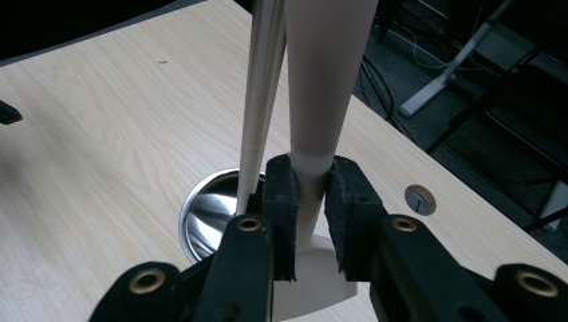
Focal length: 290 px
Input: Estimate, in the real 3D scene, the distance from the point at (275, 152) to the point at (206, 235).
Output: 152 mm
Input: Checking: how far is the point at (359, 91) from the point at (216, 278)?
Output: 1548 mm
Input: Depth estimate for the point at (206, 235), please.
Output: 344 mm
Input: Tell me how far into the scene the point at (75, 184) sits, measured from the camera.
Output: 352 mm
